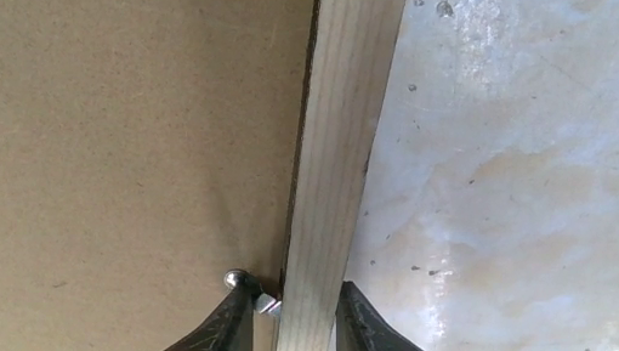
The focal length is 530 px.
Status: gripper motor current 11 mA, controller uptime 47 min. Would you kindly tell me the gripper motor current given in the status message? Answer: The gripper motor current is 11 mA.
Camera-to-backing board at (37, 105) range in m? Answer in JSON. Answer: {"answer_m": 0.120}
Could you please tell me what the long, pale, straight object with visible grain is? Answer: A strip of wood.
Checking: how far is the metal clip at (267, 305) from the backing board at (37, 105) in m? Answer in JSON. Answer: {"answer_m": 0.081}
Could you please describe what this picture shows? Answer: A close-up shows dark gripper fingers around a pale wooden strip at the edge of a brown board, with a small shiny metal piece on the board and a mottled whitish-grey surface to the right.
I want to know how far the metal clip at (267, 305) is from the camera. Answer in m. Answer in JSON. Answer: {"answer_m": 0.153}
